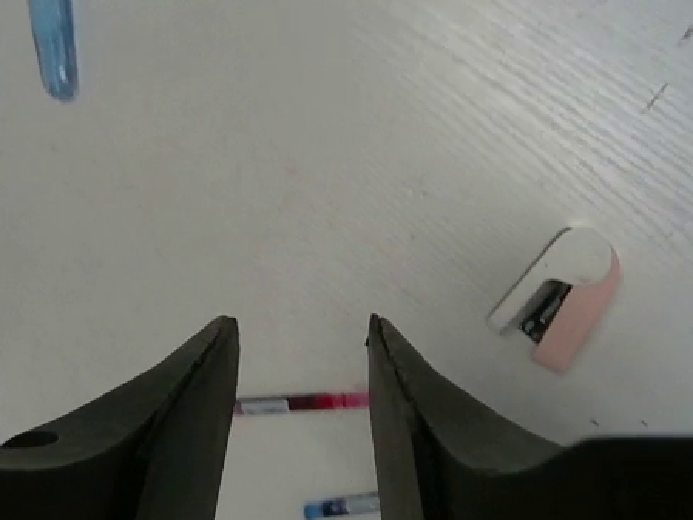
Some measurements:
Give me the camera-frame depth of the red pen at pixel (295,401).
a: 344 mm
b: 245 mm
a
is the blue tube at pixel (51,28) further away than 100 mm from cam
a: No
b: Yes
b
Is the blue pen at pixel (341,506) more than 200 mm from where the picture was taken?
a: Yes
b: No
a
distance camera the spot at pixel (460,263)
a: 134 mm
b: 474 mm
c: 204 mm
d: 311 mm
d
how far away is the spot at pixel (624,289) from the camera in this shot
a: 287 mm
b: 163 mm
a
